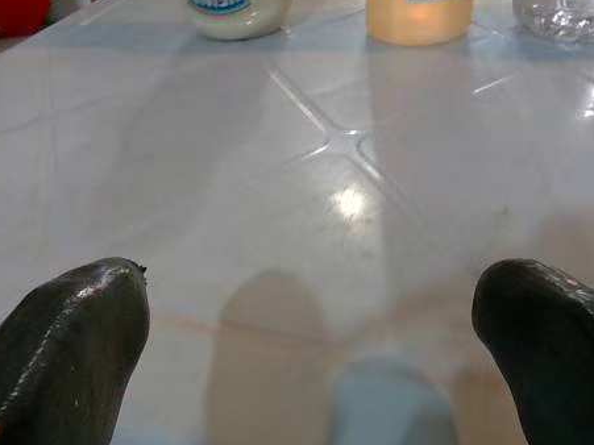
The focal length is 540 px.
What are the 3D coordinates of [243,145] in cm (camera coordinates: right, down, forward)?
(-2.1, -3.0, 21.1)

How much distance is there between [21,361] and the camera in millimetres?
62

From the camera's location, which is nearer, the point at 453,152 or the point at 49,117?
the point at 453,152

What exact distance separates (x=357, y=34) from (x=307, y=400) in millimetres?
217

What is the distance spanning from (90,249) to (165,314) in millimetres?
43

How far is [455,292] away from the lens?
140mm

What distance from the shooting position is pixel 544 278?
0.086m

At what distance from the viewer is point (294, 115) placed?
226 millimetres

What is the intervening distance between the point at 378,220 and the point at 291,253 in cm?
2.9

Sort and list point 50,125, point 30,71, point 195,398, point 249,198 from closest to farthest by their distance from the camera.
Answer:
point 195,398 < point 249,198 < point 50,125 < point 30,71

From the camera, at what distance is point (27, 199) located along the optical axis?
19.7 centimetres

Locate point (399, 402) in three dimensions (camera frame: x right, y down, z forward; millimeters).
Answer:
(23, 40, 117)

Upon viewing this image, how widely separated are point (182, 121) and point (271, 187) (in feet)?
0.223

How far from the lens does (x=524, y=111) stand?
0.684ft

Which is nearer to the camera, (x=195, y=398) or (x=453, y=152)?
(x=195, y=398)

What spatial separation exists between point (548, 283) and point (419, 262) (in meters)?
0.067

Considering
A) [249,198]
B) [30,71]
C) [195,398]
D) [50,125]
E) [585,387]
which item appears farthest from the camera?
[30,71]

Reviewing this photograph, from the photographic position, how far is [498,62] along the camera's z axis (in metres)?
0.243

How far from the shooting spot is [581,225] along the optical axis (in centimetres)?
15.4

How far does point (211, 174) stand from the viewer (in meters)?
0.197

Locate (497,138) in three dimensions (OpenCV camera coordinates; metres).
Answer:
(0.071, -0.030, 0.195)

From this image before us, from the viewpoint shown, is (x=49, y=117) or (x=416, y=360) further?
(x=49, y=117)

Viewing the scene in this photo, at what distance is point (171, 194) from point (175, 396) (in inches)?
3.34
